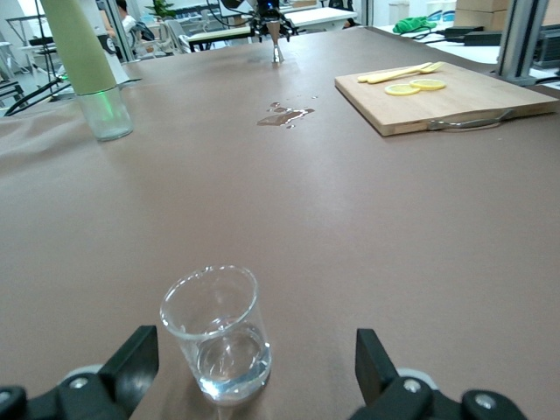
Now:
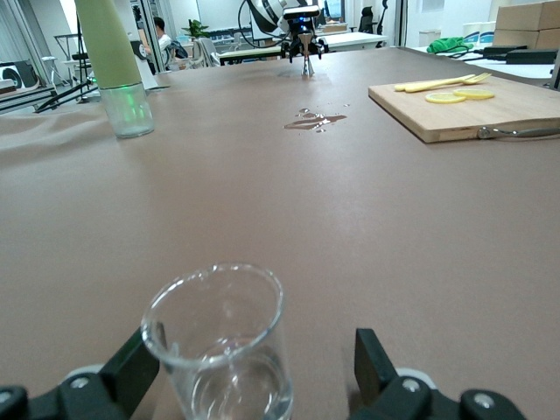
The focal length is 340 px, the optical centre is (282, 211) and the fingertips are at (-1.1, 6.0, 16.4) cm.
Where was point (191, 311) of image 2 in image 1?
[192, 301]
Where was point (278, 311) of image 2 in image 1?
[255, 296]
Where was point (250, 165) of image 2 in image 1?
[228, 165]
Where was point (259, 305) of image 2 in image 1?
[241, 293]
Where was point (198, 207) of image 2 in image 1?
[184, 210]
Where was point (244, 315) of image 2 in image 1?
[231, 301]
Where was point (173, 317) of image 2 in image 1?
[180, 307]
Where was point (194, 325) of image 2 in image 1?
[195, 311]
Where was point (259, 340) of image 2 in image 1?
[242, 318]
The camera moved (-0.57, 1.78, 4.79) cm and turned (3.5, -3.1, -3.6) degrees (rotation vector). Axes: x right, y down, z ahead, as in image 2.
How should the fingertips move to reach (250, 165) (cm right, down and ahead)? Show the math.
In image 1: (228, 165)
Lens distortion: small
Without the rotation = (228, 165) rotated by (-3.5, 3.1, 3.6) degrees = (249, 184)
Disparity in y = 184 - 165 = 19 px
Pixels from centre = 184 - 211 = -27 px
Depth = (focal length × move down - pixels from centre × move ahead) / disparity = (340 × 1.78 - (-27) × 4.79) / 19 = (605.2 - (-129.33)) / 19 = 734.53 / 19 = 38.7 cm
Right of the camera = (x - centre x) × depth / focal length = (250 - 282) × 38.7 / 340 = -3.6 cm
Down from the camera = (y - centre y) × depth / focal length = (165 - 211) × 38.7 / 340 = -5.2 cm
Offset = (right, down, depth) - fingertips = (-3.6, -5.2, 38.7) - (-1.1, 6.0, 16.4) = (-2.5, -11.2, 22.3) cm
If I closed now, would that point be between the fingertips? no
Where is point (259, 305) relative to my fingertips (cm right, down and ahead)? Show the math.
In image 1: (241, 293)
Lens distortion: small
Without the rotation = (241, 293) rotated by (-3.5, 3.1, 3.6) degrees = (253, 313)
Disparity in y = 313 - 305 = 8 px, too small to triangulate
Depth ≈ 17.5 cm
Right of the camera = (x - centre x) × depth / focal length = (259 - 282) × 17.5 / 340 = -1.2 cm
Down from the camera = (y - centre y) × depth / focal length = (305 - 211) × 17.5 / 340 = 4.8 cm
Offset = (right, down, depth) - fingertips = (-1.2, 4.8, 17.5) - (-1.1, 6.0, 16.4) = (-0.1, -1.2, 1.1) cm
If I closed now, would that point be between the fingertips? maybe
